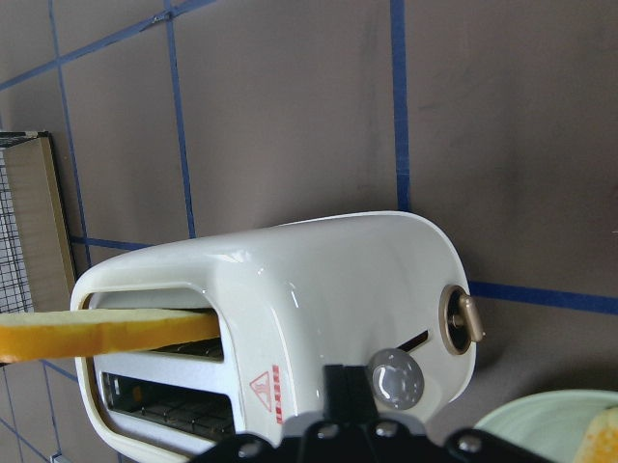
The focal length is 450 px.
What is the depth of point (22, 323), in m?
0.182
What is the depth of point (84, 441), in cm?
75.1
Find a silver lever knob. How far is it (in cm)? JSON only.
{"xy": [399, 377], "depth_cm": 17.5}
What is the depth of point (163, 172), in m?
0.487
